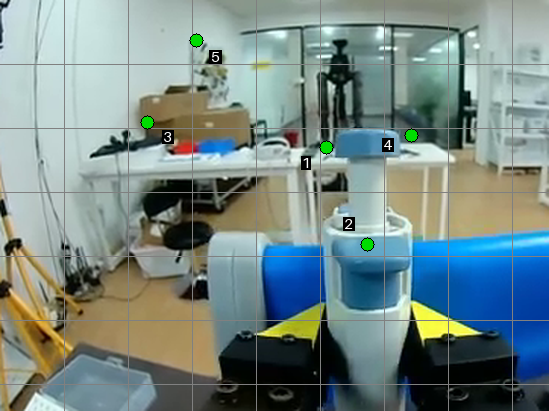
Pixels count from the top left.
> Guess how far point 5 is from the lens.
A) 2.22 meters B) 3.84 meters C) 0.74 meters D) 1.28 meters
B
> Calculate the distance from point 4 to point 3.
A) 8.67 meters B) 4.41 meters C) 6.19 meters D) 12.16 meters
B
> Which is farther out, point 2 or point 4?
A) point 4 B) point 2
A
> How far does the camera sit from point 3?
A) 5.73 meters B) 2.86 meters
B
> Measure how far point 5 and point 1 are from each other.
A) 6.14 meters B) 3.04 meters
B
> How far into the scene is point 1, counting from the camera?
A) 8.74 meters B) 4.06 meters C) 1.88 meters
C
